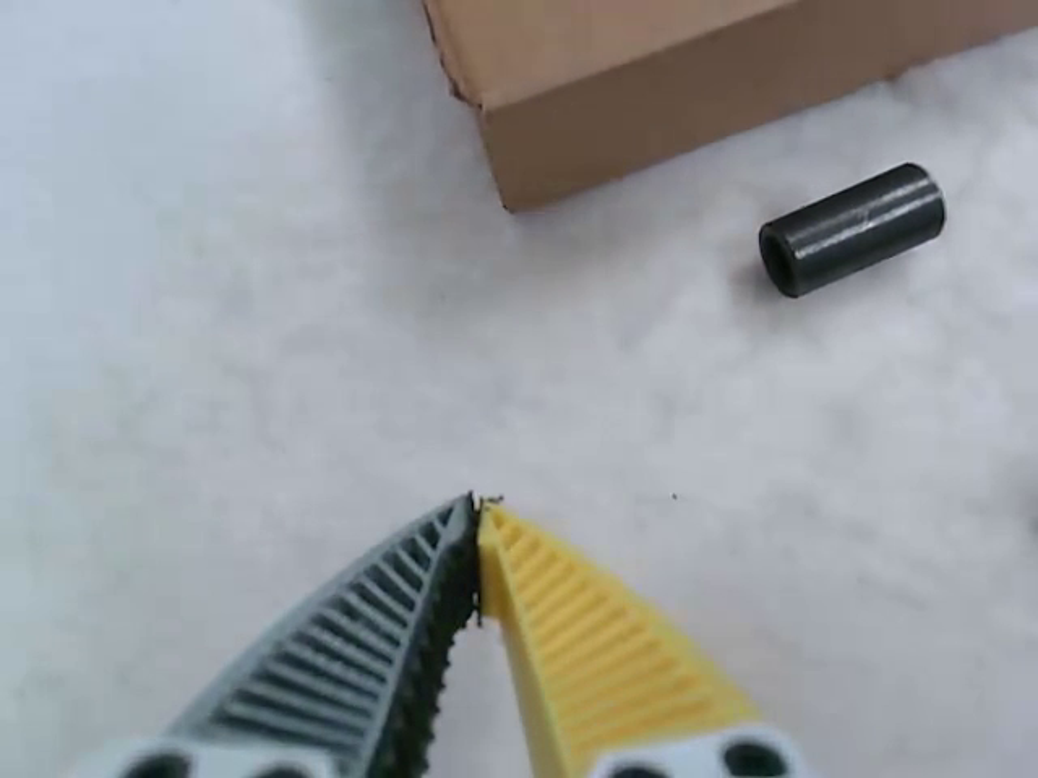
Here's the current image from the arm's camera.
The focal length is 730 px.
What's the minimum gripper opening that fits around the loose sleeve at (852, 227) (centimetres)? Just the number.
1.7
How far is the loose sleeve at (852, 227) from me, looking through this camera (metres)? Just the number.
0.156
